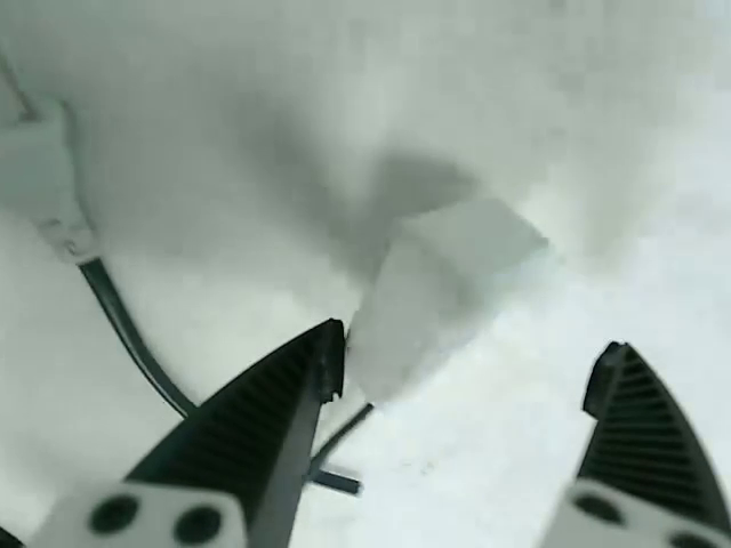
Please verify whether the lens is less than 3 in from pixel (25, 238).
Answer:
no
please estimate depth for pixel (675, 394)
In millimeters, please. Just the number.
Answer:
161
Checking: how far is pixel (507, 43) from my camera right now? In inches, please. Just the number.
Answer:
4.4
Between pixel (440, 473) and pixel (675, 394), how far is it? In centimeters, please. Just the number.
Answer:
8.2
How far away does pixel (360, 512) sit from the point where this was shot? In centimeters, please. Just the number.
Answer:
20.7
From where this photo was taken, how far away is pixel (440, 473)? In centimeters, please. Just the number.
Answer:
19.0
